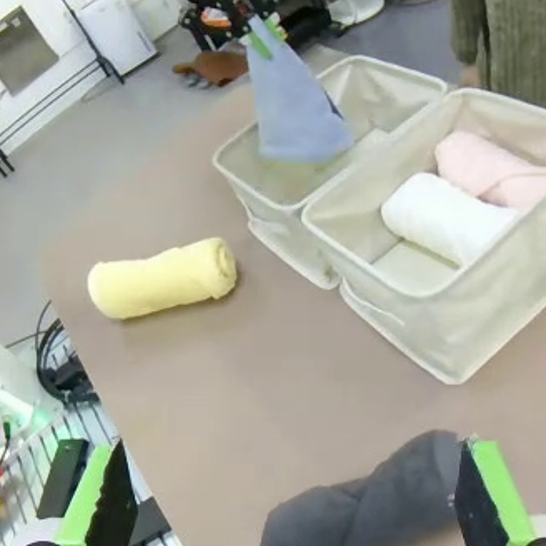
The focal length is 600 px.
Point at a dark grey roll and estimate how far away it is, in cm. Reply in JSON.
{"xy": [338, 526], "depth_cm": 49.1}
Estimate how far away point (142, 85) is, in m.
3.900
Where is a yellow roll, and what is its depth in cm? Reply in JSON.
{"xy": [190, 273], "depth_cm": 80.8}
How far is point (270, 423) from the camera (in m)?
0.681
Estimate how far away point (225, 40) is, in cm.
371.4
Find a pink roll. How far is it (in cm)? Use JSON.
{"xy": [486, 170], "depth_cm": 68.0}
